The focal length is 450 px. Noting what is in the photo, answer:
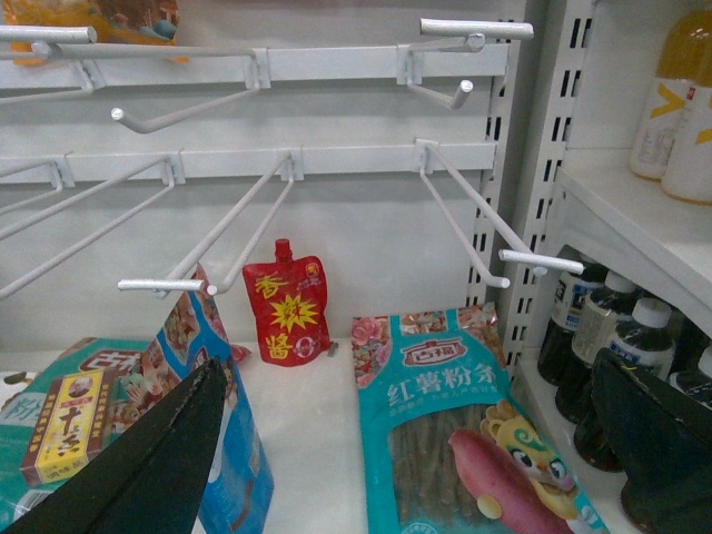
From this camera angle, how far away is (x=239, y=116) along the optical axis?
0.477 m

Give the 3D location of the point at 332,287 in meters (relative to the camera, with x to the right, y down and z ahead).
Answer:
(-0.045, 0.011, 0.601)

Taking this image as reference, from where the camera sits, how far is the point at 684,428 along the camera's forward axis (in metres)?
0.075

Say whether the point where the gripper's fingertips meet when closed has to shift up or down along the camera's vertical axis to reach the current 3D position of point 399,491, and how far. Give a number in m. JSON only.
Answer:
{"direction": "down", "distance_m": 0.170}

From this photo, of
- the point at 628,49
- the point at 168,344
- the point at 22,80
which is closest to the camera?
the point at 168,344

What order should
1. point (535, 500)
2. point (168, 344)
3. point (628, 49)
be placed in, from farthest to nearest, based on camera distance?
point (628, 49)
point (535, 500)
point (168, 344)

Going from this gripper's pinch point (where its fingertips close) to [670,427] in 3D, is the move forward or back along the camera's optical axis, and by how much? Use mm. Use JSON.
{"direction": "back", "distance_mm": 22}

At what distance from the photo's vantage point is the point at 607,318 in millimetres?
481

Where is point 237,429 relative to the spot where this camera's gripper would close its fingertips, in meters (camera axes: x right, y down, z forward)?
(-0.118, 0.106, 0.282)

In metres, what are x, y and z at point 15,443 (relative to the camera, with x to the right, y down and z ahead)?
(-0.327, 0.153, 0.416)

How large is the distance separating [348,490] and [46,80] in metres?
0.493

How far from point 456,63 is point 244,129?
23.2cm

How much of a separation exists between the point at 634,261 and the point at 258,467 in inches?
14.87

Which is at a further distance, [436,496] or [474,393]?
[474,393]

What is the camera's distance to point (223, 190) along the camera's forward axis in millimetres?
522

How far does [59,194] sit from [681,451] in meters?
0.605

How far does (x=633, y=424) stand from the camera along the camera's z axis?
0.284ft

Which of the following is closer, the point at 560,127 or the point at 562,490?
the point at 562,490

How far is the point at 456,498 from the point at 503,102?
1.355 feet

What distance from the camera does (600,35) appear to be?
1.512 feet

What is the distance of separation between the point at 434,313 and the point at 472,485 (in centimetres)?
26.9

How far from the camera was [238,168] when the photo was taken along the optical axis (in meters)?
0.487

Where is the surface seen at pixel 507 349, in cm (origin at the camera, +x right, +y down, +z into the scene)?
(21.5, 10.7, 67.8)

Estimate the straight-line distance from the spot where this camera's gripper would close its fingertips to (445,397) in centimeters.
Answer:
39.4

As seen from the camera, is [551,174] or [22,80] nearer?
[22,80]

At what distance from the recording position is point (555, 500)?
382 mm

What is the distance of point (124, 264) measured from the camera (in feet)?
1.873
